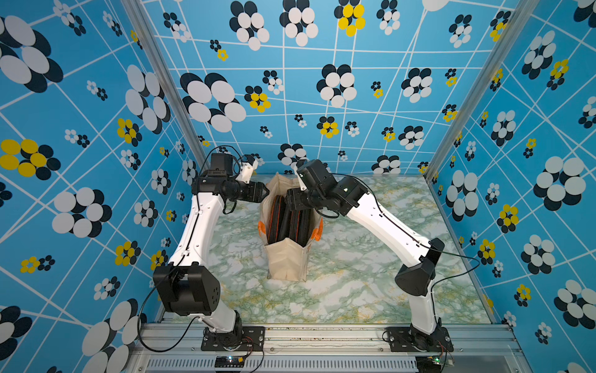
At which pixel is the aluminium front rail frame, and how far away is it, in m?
(172, 347), 0.412 m
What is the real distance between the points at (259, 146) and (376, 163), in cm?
61.6
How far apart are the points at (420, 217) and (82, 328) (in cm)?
121.6
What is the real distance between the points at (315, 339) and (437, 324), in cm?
37.8
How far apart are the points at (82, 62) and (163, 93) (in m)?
0.317
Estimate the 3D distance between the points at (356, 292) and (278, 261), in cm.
31.8
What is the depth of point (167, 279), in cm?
41.8
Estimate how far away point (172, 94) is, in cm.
89.1
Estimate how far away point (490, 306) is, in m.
0.853
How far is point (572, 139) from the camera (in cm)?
59.3
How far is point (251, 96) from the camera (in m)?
0.932
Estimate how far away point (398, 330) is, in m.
0.762
